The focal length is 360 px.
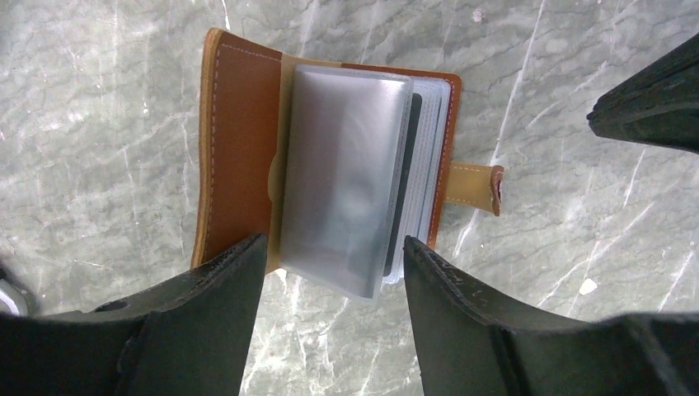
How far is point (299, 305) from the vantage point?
0.205m

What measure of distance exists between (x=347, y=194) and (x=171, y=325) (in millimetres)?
86

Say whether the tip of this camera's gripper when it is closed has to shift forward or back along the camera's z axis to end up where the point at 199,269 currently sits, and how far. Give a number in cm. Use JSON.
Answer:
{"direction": "back", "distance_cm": 4.7}

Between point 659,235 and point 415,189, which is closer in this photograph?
point 415,189

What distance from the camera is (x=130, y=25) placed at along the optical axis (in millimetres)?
165

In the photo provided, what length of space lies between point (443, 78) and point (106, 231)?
194mm

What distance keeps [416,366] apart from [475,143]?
0.452 ft

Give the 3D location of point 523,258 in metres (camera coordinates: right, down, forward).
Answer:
(0.097, 0.033, 0.198)

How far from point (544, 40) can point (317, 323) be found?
190 mm

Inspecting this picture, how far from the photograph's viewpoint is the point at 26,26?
165 millimetres

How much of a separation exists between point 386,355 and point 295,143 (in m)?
0.143

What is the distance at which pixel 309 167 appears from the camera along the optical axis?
0.485 feet

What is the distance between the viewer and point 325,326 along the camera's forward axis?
0.686ft

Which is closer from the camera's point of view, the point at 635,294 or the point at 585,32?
the point at 585,32

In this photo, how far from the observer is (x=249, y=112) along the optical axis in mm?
124

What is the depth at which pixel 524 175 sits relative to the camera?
18.5 centimetres

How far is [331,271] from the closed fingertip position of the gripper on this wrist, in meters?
0.015

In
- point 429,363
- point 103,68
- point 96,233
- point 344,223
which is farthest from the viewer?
point 96,233

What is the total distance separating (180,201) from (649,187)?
0.817ft

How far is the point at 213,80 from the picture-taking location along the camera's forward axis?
10.7 centimetres

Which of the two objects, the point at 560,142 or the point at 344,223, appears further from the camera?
the point at 560,142

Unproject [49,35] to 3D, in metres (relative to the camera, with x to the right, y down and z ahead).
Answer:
(-0.141, -0.078, 0.166)

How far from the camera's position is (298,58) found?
146mm

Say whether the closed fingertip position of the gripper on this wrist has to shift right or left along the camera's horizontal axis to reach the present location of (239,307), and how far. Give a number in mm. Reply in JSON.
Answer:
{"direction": "left", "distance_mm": 28}

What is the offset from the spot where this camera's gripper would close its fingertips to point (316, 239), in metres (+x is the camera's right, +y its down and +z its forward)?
(-0.008, 0.000, 0.006)

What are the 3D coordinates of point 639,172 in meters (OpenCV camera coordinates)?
(0.152, -0.015, 0.185)

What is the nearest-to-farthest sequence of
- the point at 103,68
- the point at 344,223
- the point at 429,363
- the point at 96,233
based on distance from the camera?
the point at 429,363
the point at 344,223
the point at 103,68
the point at 96,233
